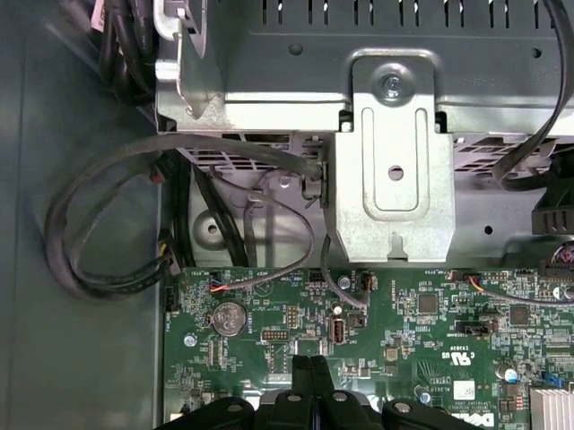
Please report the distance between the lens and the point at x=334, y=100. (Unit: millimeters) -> 145 mm.
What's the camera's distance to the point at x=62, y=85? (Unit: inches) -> 4.7 in.
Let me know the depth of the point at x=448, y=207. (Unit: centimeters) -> 14.1 cm.
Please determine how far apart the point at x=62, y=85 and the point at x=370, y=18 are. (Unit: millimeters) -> 122 mm.
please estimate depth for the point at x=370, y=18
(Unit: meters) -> 0.147 m.
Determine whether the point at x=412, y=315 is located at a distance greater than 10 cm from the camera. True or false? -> True.
